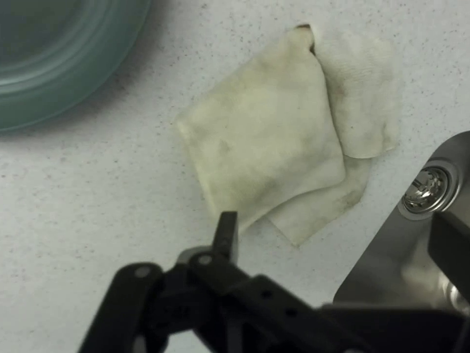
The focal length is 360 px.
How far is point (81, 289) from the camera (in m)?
0.342
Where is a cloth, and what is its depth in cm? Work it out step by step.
Location: (303, 107)
Edge pixels: (207, 203), (392, 64)
Size in pixels = √((392 − 207)² + (203 − 64)²) = 231 px
Real size ≈ 18.2 cm
Depth = focal length × real size / size in pixels = 360 × 18.2 / 231 = 28.4 cm
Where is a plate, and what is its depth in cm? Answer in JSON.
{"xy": [38, 50], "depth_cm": 24.0}
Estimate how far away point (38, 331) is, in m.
0.355
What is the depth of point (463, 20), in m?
0.297
